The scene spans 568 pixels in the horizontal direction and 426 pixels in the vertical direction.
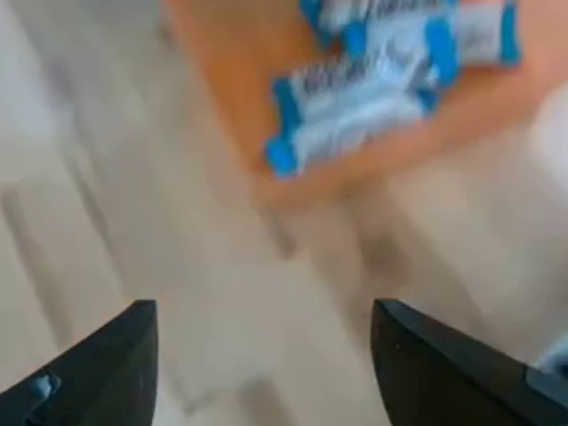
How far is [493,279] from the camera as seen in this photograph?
0.267m

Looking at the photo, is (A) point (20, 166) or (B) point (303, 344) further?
(A) point (20, 166)

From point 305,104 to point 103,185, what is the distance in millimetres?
116

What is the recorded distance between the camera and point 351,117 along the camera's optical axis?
0.901ft

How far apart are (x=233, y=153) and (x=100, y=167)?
7.3cm

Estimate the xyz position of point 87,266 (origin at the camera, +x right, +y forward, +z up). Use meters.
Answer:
(-0.102, 0.267, -0.028)

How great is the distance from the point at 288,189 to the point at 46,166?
13.5cm

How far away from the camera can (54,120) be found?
295 mm

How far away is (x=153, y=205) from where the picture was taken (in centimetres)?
27.8

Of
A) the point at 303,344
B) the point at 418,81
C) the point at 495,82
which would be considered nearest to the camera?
the point at 303,344

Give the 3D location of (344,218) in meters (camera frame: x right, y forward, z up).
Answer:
(0.030, 0.276, -0.003)

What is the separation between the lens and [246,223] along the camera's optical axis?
0.275m

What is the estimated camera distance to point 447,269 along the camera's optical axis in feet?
0.879

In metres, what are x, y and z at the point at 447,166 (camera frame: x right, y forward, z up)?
(0.083, 0.286, 0.024)

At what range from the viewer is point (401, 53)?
0.280 m

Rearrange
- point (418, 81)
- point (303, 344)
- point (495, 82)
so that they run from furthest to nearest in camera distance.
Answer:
point (495, 82), point (418, 81), point (303, 344)

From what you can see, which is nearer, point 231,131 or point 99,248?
point 99,248

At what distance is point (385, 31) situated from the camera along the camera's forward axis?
28.7 cm

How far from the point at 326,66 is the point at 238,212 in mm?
88

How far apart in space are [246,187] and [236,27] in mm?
96

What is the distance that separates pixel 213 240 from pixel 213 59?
0.107 meters

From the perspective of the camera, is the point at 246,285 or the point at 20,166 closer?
the point at 246,285

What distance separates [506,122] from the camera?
0.293 metres
